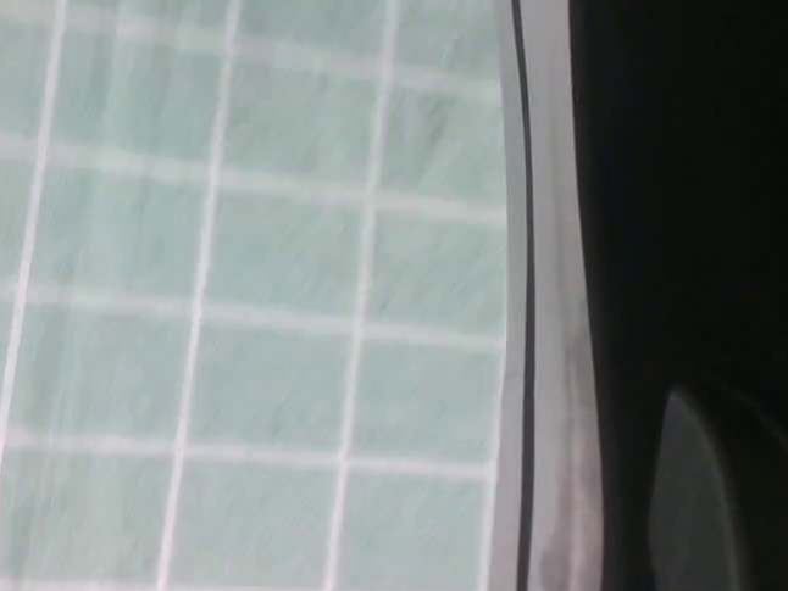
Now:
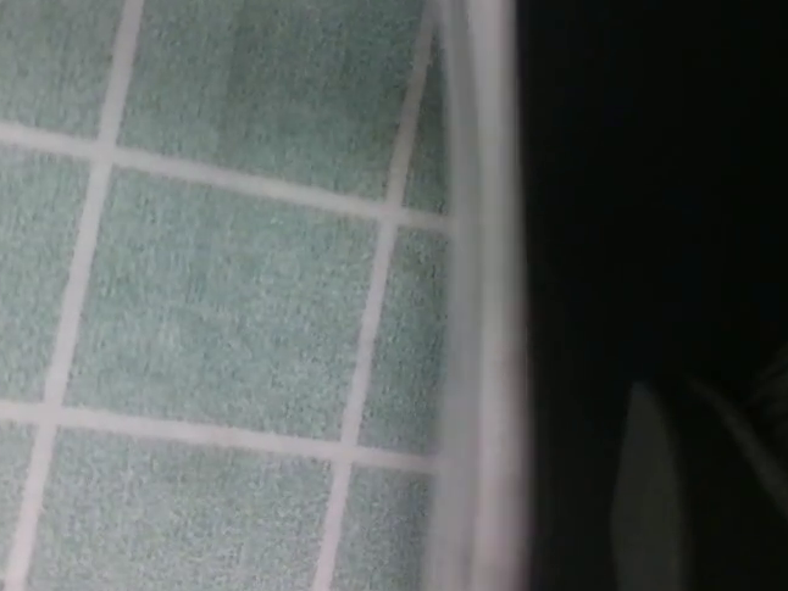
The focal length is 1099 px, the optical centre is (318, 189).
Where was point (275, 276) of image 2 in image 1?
[154, 230]
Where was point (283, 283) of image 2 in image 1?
[159, 234]
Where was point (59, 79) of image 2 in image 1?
[18, 119]
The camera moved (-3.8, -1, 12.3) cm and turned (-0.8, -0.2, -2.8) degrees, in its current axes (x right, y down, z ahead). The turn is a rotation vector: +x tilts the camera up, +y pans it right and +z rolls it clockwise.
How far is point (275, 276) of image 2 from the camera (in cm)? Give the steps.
Same point in image 1: (154, 230)
Lens distortion: small
With the camera's turn undone = (154, 230) rotated by (0.8, 0.2, 2.8) degrees = (157, 207)
Parallax in x = 157 - 275 = -118 px
Pixels from centre = 157 - 318 = -161 px
Depth = (focal length * move right - pixels from centre * move ahead) / parallax = (1099 * (-3.8) - (-161) * 12.3) / (-118) = (-4176.2 - (-1980.3)) / (-118) = -2195.9 / (-118) = 18.6 cm
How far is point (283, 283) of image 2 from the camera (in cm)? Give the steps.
Same point in image 1: (159, 234)
Lens distortion: small
With the camera's turn undone = (159, 234) rotated by (0.8, 0.2, 2.8) degrees = (161, 211)
Parallax in x = 161 - 283 = -122 px
Pixels from centre = 161 - 318 = -157 px
Depth = (focal length * move right - pixels from centre * move ahead) / parallax = (1099 * (-3.8) - (-157) * 12.3) / (-122) = (-4176.2 - (-1931.1)) / (-122) = -2245.1 / (-122) = 18.4 cm
